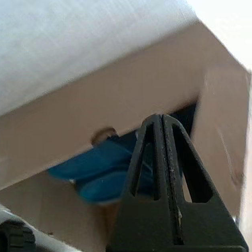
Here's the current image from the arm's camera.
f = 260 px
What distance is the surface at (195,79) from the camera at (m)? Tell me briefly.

The camera is separated from the surface at (195,79) by 0.247 meters.

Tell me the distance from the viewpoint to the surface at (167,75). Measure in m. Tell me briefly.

From where the picture was taken, the surface at (167,75) is about 0.266 meters away.

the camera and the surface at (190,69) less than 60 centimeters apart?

yes

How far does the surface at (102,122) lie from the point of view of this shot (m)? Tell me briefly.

From where the picture was taken, the surface at (102,122) is about 0.265 meters away.

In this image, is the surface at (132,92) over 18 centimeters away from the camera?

yes

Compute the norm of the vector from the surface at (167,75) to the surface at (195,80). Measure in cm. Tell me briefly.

Straight-line distance, the surface at (167,75) to the surface at (195,80): 3.2 centimeters.

